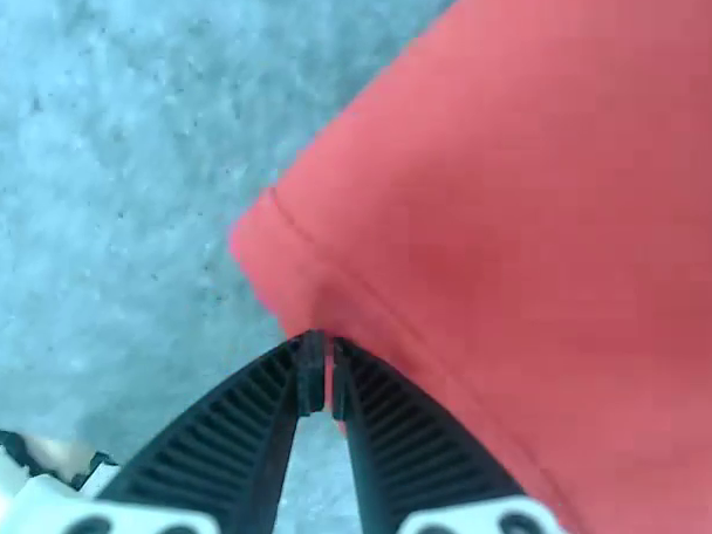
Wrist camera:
What is the distance between the camera and the point at column 524, row 278 (mm)? Answer in a sentence. Answer: The point at column 524, row 278 is at a depth of 149mm.
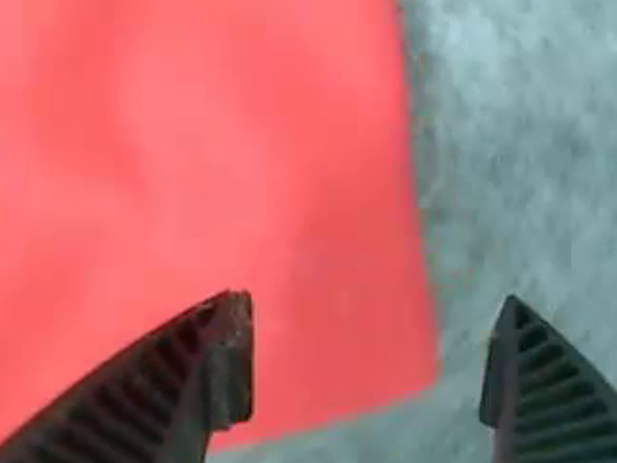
What is the distance between the camera and the point at column 94, row 263 (mm)? Answer in a sentence. Answer: The point at column 94, row 263 is at a depth of 176mm.
